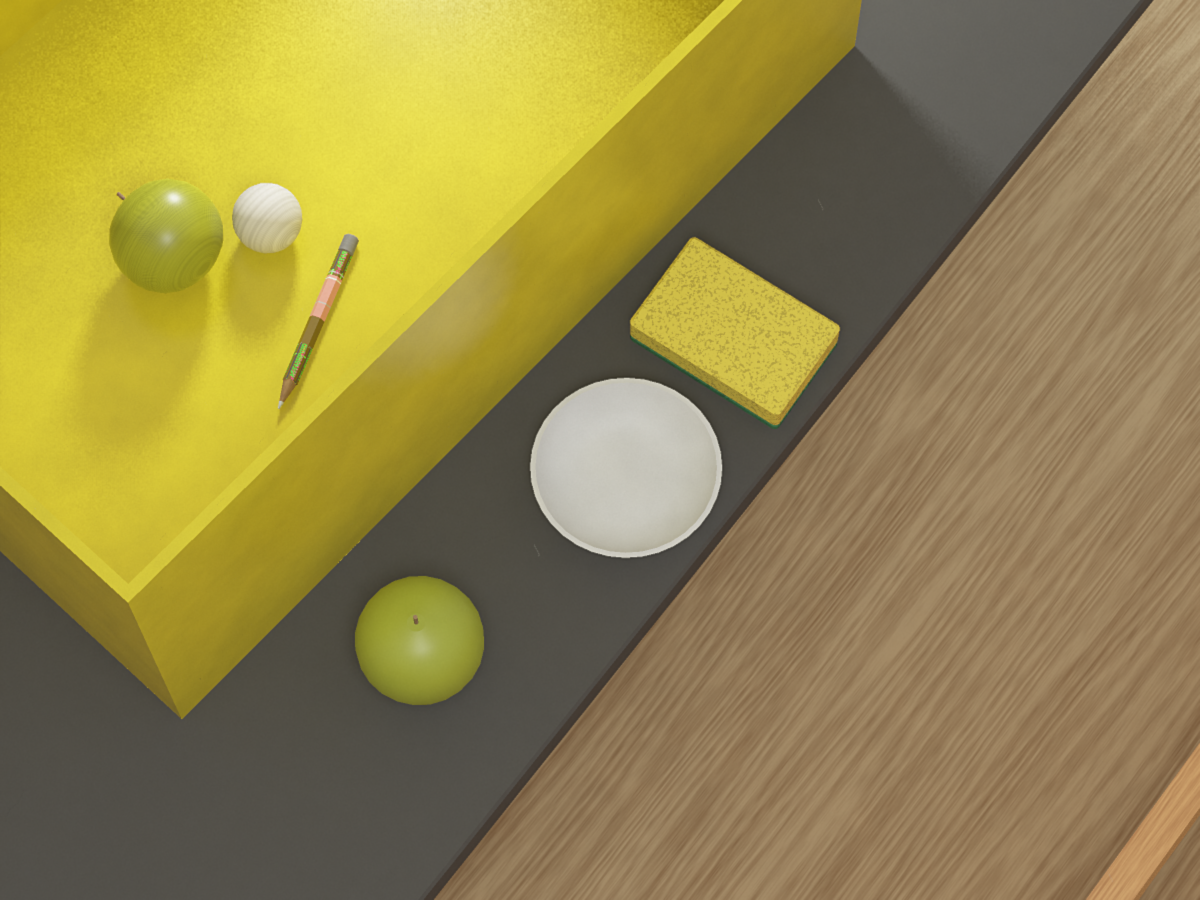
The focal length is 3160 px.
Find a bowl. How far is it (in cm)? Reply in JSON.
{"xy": [626, 467], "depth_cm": 189.6}
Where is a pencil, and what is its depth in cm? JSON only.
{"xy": [318, 315], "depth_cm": 192.3}
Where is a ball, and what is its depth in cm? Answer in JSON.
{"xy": [267, 218], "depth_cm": 191.1}
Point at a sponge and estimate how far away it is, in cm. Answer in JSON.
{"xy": [734, 332], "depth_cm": 190.2}
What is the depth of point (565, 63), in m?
1.994
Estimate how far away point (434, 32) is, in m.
2.002
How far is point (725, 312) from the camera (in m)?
1.907
